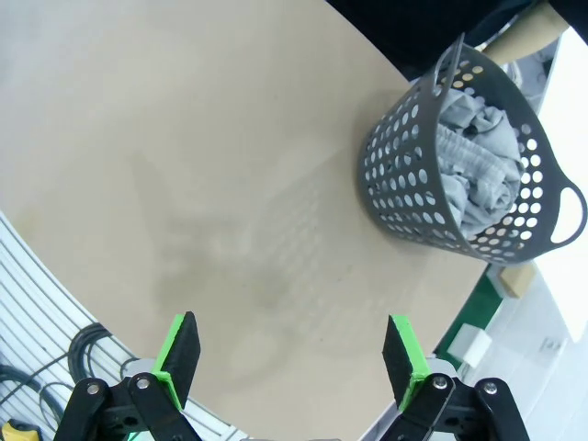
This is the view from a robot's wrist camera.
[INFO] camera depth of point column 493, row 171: 36.6 centimeters.
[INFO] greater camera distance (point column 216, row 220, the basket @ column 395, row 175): Point column 216, row 220.
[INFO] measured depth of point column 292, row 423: 44.3 centimeters.
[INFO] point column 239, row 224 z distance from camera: 42.6 centimeters.
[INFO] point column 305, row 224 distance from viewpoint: 45.2 centimeters.
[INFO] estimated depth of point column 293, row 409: 44.3 centimeters.
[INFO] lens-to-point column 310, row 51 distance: 46.2 centimeters.
